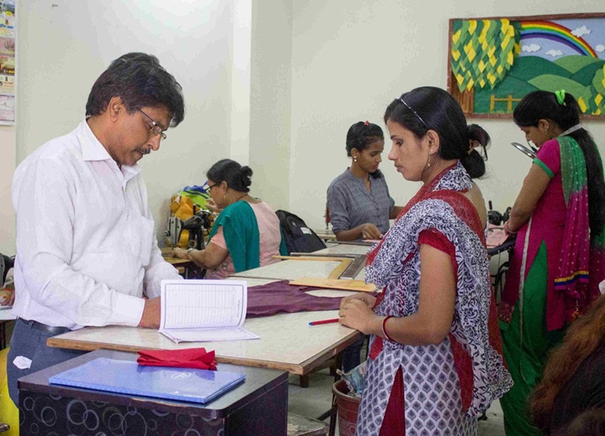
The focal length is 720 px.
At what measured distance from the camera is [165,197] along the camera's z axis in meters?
5.12

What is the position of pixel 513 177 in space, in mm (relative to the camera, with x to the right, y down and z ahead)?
(1799, -344, 6098)

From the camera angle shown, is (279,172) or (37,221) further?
(279,172)

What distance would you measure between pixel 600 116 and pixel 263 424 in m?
5.12

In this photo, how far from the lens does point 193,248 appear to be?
4.73m

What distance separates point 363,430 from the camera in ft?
6.45

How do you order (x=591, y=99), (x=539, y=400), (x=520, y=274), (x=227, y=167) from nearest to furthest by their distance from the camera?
(x=539, y=400)
(x=520, y=274)
(x=227, y=167)
(x=591, y=99)

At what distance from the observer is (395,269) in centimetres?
189

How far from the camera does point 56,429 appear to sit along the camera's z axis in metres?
1.52

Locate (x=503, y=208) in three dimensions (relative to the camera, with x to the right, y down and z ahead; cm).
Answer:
(173, -8, 617)

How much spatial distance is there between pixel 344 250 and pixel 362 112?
2811mm

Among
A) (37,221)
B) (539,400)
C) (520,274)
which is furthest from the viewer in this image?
(520,274)

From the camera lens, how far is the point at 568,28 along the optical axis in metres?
5.87

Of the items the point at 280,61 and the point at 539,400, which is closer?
the point at 539,400

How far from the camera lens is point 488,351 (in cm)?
194

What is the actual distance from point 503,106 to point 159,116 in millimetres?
4636

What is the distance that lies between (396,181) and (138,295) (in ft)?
14.9

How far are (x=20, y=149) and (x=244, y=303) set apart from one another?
225 cm

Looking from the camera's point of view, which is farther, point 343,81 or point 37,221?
point 343,81

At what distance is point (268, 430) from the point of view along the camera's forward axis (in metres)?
1.58

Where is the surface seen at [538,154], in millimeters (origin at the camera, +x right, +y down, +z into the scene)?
(1081, -292, 3275)

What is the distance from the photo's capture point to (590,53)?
582 centimetres

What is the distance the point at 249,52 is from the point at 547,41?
2.47 metres
